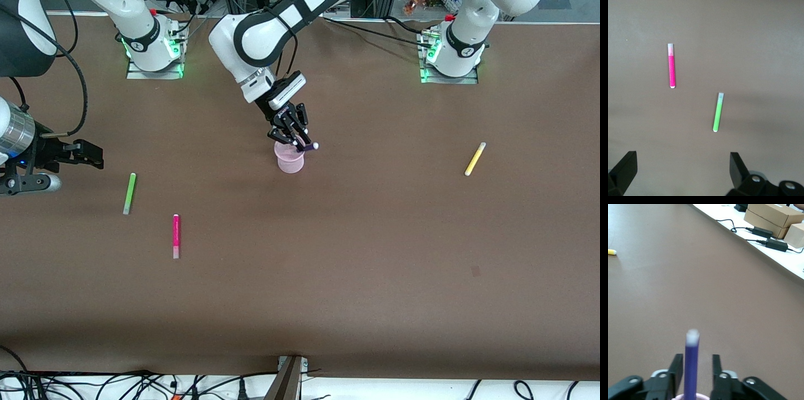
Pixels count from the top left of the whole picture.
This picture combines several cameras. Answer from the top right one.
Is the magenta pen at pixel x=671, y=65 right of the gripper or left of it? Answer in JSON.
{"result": "left"}
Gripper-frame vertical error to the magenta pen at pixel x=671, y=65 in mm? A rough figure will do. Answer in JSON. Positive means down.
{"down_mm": -123}
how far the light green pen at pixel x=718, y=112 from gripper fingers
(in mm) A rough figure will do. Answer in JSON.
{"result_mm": 356}
